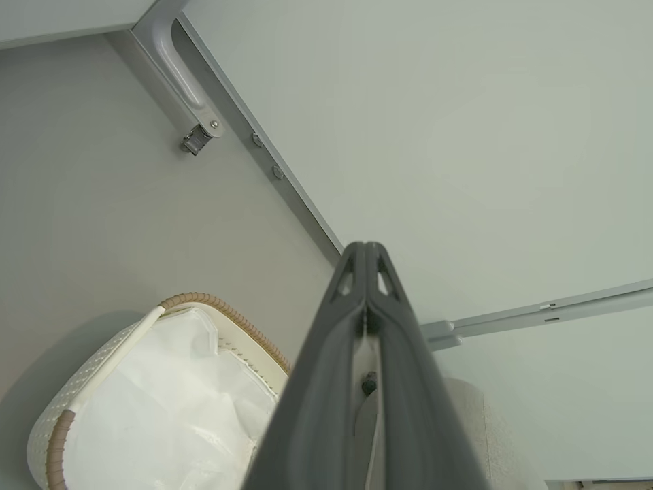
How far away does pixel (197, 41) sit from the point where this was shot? Approximately 25.1 inches.
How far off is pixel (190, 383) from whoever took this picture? Approximately 18.6 inches.
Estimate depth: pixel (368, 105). About 24.2 inches.
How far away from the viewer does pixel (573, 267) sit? Roughly 27.2 inches from the viewpoint.
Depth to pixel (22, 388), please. Looks like 14.6 inches.
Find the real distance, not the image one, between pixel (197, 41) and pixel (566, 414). 56.4 inches or so.
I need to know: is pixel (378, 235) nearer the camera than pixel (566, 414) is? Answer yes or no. Yes.
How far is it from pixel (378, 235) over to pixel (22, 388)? About 25.0 inches.
